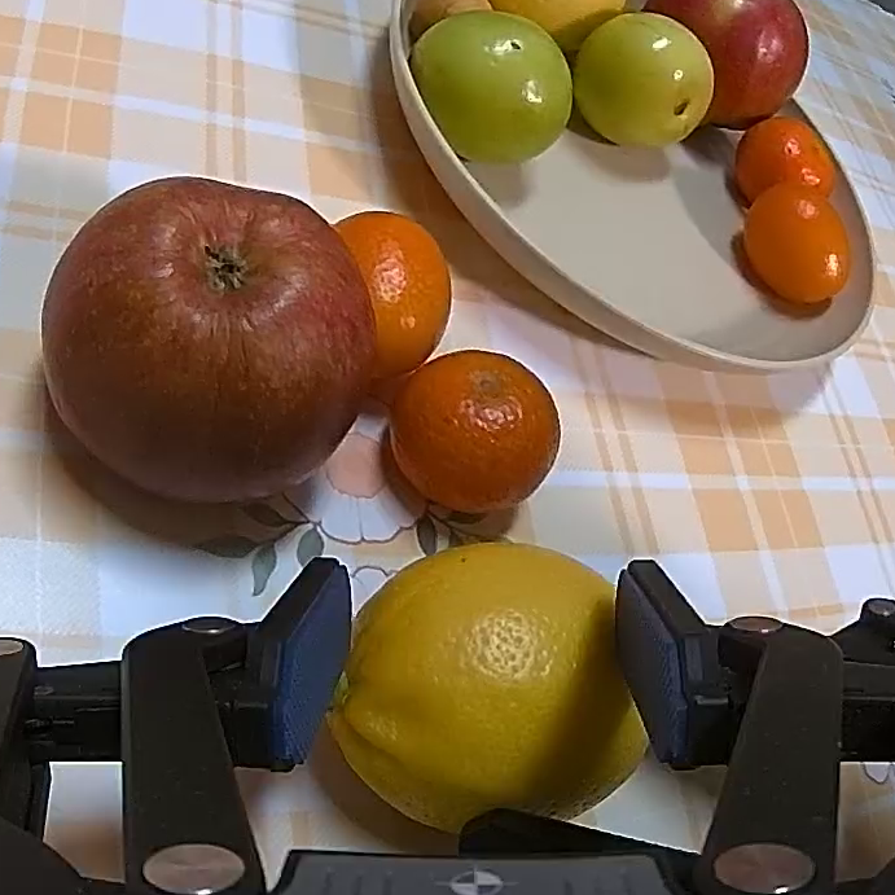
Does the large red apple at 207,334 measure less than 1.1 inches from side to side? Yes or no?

No

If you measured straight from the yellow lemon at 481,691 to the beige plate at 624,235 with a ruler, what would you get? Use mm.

192 millimeters

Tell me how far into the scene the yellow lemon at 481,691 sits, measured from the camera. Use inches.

5.6 inches

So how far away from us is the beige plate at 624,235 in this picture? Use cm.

30.7 centimeters

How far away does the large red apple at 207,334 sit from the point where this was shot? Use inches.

6.3 inches

